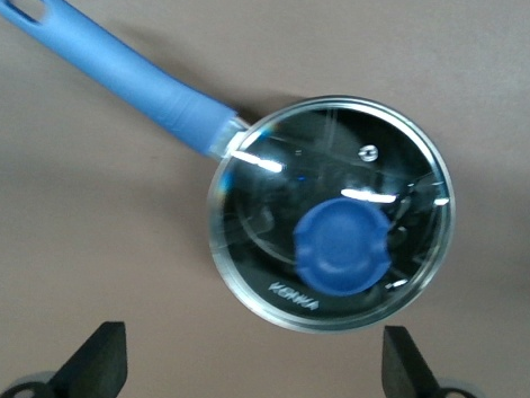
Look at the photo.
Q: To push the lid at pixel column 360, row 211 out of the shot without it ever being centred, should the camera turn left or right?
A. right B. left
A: B
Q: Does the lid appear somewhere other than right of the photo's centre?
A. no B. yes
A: A
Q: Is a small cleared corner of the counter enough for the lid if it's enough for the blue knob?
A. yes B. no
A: B
